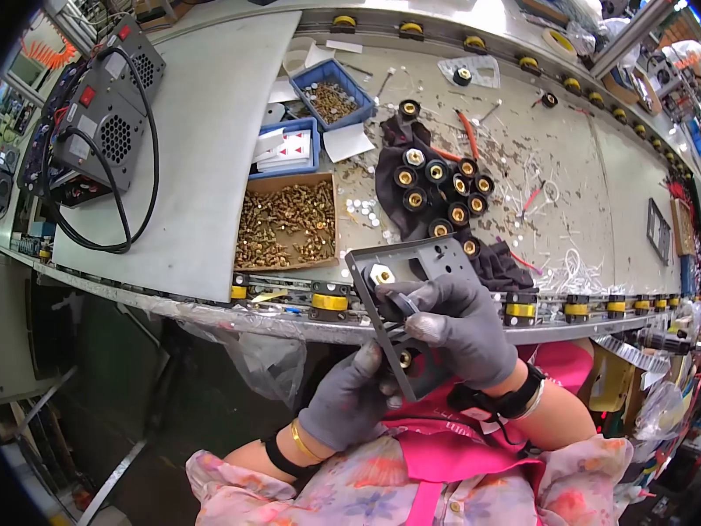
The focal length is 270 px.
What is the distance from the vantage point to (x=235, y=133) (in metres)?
0.344

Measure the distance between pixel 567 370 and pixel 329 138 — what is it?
1.829 ft

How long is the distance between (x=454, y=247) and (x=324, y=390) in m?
0.245

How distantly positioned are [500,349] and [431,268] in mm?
139

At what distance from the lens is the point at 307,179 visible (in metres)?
0.392

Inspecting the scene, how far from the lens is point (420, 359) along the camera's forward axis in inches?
10.00

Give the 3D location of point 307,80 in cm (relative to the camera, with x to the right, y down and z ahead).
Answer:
(-8.4, -33.4, 40.8)

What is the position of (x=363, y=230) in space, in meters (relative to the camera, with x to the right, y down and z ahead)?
(0.020, -0.050, 0.413)

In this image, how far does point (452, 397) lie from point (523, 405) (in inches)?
3.38

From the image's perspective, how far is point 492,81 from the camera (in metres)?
0.417

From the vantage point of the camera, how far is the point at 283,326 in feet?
1.039

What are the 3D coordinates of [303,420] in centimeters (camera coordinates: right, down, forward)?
(-4.8, 15.4, 23.0)

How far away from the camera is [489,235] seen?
40.6 centimetres

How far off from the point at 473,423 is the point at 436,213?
0.348 m

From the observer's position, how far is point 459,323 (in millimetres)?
199

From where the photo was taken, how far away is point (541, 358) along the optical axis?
355 millimetres

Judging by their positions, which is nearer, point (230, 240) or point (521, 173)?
point (230, 240)

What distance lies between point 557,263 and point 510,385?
33.4 centimetres

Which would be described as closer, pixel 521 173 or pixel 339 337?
pixel 339 337

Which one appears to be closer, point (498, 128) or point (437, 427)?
point (437, 427)

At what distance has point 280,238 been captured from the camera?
0.397 metres
